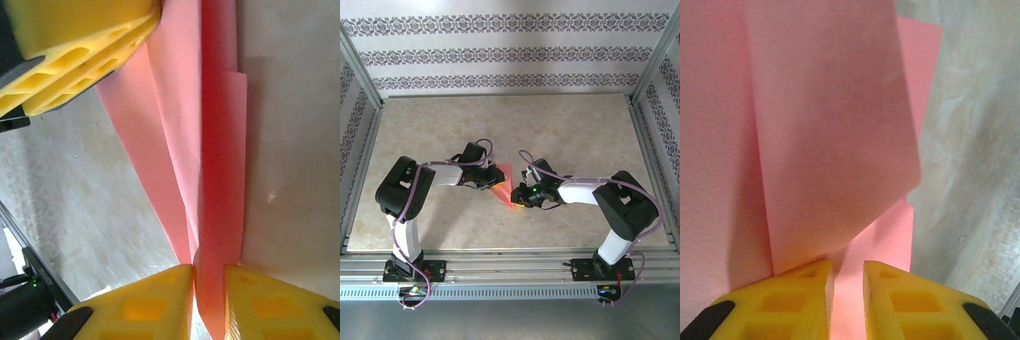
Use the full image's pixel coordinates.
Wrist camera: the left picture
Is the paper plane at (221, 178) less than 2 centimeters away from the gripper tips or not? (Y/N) N
